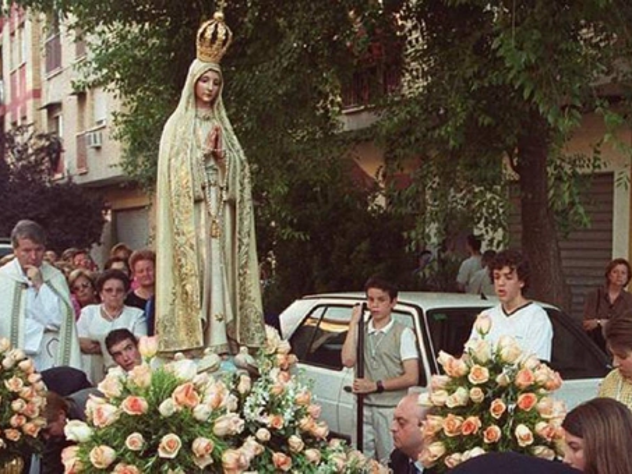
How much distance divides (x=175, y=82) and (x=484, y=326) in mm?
7460

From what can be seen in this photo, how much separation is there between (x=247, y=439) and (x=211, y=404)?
0.32m

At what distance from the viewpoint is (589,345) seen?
7.14 meters

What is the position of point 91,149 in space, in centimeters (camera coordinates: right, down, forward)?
(-690, -268, 2975)

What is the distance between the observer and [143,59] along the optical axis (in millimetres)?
11535

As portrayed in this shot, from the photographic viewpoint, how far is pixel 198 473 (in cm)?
351

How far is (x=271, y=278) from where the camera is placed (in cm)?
1366

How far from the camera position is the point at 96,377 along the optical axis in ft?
23.9

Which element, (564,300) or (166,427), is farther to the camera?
(564,300)

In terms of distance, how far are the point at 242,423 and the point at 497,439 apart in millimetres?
1009

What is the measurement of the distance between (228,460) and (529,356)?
1.38 meters

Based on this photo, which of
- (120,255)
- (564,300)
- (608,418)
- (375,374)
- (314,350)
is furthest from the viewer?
(120,255)

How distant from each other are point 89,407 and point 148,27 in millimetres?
8135

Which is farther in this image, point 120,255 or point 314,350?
point 120,255

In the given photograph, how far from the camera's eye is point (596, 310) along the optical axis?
9.37 metres

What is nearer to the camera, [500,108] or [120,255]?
[500,108]

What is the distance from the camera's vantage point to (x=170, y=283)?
4.38 m

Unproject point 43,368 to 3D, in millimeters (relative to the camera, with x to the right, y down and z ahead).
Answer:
(-1856, 900, 6616)

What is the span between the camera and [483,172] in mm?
8901

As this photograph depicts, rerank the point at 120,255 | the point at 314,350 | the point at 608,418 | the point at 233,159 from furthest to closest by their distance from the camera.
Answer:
the point at 120,255
the point at 314,350
the point at 233,159
the point at 608,418

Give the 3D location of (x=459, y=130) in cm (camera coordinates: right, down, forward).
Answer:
(129, -96, 865)

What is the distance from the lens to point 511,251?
6.25 metres

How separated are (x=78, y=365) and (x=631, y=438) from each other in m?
4.54
